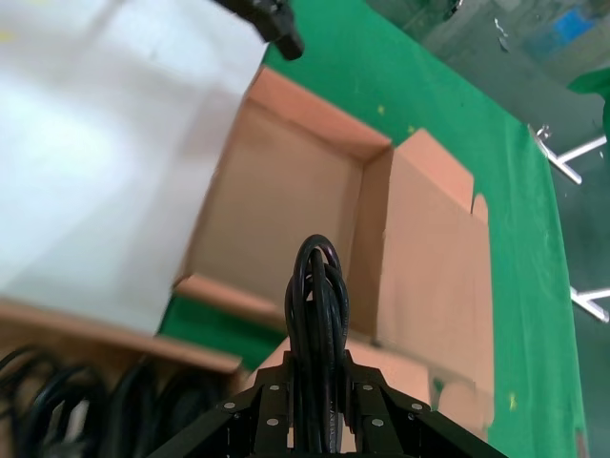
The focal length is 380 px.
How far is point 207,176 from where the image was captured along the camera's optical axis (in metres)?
0.379

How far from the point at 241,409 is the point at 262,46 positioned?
0.467m

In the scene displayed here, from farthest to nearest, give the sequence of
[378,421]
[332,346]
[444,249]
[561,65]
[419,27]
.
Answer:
1. [561,65]
2. [419,27]
3. [444,249]
4. [332,346]
5. [378,421]

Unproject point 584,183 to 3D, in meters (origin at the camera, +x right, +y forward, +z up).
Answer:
(1.995, 2.653, 0.342)

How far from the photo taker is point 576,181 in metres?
2.596

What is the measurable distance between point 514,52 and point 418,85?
3.110 metres

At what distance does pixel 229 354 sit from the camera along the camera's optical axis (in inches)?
13.07

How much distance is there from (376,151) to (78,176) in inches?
12.90

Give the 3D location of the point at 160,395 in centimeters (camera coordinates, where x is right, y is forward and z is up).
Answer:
(-10.4, 26.3, -11.7)

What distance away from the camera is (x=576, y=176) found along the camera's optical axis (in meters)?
2.613

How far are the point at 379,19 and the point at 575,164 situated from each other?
2742 millimetres

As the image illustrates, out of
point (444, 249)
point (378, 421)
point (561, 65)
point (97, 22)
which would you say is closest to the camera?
point (378, 421)

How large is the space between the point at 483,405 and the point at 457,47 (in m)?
2.913

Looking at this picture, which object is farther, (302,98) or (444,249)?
(444,249)

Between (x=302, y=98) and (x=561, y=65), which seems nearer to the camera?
(x=302, y=98)

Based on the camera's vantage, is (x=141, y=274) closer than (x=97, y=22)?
Yes

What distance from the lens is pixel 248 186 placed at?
0.396 m

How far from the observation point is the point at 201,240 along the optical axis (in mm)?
349

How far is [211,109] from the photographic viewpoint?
16.01 inches

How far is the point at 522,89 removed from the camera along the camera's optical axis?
288.7 centimetres

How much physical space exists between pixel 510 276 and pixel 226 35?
0.525 meters

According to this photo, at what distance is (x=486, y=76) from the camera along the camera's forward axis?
2.705m

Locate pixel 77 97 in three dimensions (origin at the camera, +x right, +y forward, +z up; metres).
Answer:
(-0.212, 0.341, 0.123)
